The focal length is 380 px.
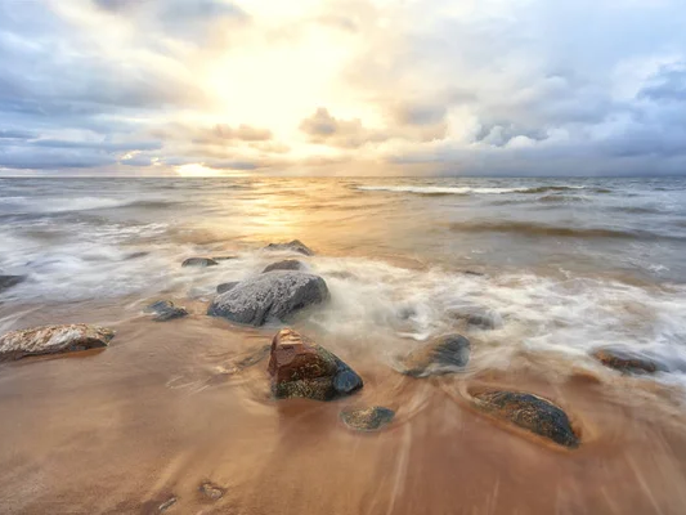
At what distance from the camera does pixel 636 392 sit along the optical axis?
3.17m

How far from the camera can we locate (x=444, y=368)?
11.5 feet

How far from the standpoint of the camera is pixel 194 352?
3.85 meters

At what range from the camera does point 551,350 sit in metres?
3.92

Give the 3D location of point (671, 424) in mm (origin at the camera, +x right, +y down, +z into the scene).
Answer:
(2458, 1247, 2776)

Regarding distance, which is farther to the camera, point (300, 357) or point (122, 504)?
point (300, 357)

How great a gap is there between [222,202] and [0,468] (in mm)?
25344

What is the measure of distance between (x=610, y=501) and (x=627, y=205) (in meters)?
23.4

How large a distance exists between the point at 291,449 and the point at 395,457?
68cm

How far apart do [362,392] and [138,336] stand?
2623 millimetres

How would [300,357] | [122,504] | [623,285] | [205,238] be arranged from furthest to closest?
1. [205,238]
2. [623,285]
3. [300,357]
4. [122,504]

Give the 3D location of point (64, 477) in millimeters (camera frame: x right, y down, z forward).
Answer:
(-1624, 1284, 2253)

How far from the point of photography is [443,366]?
3.53 meters

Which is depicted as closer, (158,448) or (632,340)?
(158,448)

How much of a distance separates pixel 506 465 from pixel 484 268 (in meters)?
5.50

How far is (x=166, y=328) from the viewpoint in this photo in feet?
14.5

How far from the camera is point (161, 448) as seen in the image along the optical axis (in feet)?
8.14

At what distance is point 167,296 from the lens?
568 centimetres

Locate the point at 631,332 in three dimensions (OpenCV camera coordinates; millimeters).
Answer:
(3381, 881, 4357)

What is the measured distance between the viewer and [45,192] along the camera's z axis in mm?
38444

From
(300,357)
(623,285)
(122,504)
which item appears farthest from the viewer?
(623,285)

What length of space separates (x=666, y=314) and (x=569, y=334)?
184cm
